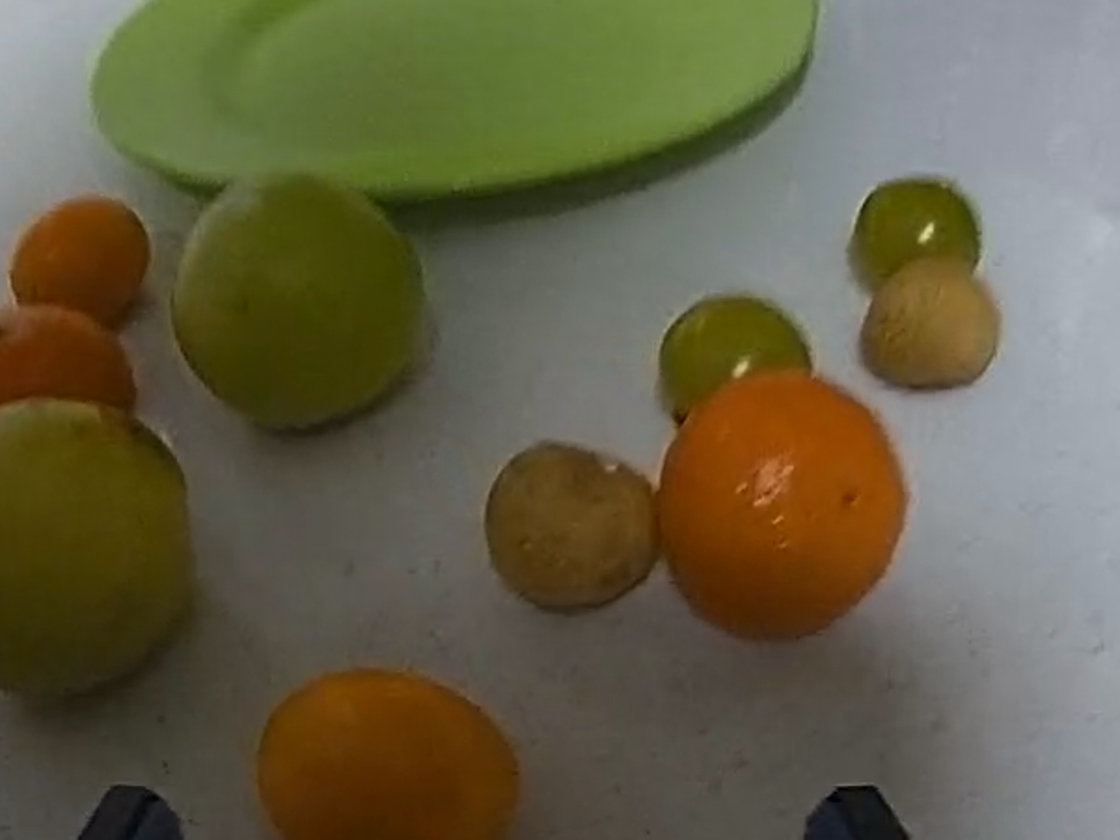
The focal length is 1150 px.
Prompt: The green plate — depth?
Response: 34 centimetres.

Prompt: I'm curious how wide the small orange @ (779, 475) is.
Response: Somewhere near 4 centimetres.

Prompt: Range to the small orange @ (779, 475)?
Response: It's roughly 17 centimetres from the lens.

